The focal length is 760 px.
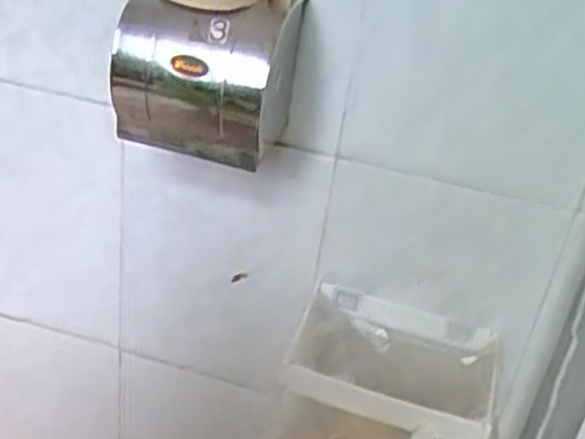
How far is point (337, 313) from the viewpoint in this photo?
769 mm

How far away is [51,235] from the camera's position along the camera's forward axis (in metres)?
0.83

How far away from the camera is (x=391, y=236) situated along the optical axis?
0.71m

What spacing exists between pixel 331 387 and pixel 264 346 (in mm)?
159

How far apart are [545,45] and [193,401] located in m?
0.56

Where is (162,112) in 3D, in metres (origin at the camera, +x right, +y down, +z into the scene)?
(-0.105, -0.086, 0.608)

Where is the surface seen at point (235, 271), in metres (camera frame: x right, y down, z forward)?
(-0.058, 0.053, 0.781)

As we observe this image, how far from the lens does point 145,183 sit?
0.77 metres

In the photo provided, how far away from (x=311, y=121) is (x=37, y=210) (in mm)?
338

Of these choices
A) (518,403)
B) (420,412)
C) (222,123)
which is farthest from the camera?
(518,403)

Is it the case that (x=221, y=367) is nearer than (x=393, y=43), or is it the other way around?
(x=393, y=43)

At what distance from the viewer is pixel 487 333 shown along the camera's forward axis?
2.379 ft

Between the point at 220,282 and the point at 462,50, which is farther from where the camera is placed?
the point at 220,282

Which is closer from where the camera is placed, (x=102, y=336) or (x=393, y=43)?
(x=393, y=43)

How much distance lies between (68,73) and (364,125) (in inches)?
11.31

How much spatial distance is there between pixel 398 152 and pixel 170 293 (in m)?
0.31

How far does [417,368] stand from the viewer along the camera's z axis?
2.477 ft

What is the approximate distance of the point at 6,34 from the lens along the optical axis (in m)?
0.72

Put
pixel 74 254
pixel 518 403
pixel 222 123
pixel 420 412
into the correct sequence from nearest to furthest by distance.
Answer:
1. pixel 222 123
2. pixel 420 412
3. pixel 518 403
4. pixel 74 254

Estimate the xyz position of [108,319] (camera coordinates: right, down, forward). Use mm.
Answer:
(-212, 116, 873)

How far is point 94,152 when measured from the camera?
0.77m

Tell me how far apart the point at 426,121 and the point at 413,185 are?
61 mm

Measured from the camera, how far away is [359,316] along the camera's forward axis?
0.76 metres
